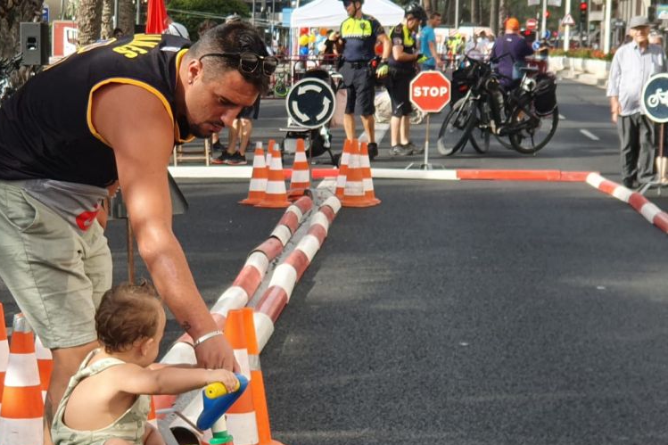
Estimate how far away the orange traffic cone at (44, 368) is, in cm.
516.4
